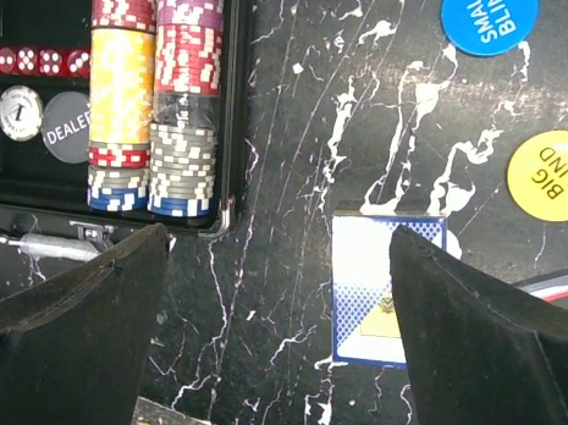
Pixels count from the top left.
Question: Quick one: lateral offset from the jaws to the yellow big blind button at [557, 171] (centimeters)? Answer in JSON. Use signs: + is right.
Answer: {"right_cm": 15.4}

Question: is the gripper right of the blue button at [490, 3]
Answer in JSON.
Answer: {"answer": false}

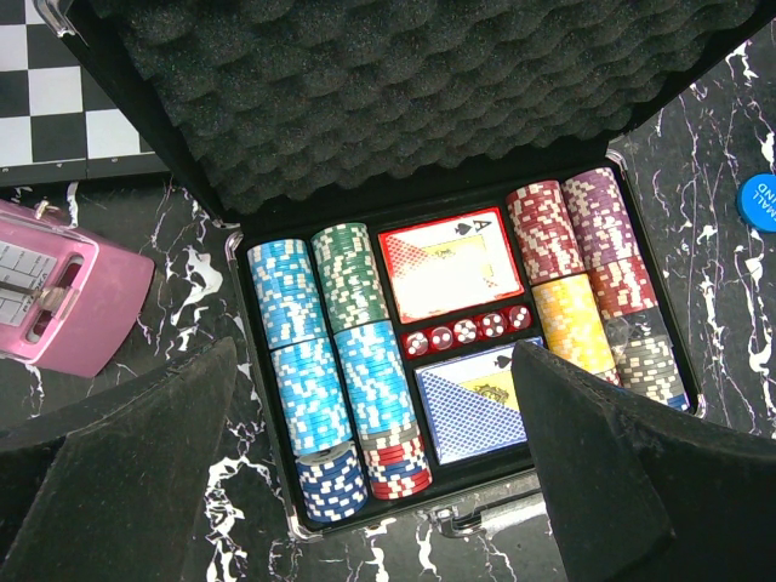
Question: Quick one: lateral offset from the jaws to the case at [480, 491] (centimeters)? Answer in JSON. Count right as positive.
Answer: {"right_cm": 6.8}

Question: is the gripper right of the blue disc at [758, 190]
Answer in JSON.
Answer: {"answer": false}

